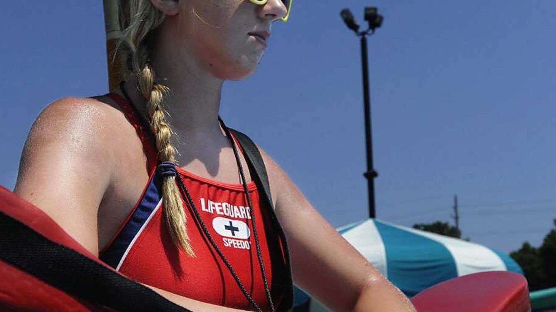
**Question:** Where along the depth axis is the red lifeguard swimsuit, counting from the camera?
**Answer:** approx. 1.58 m

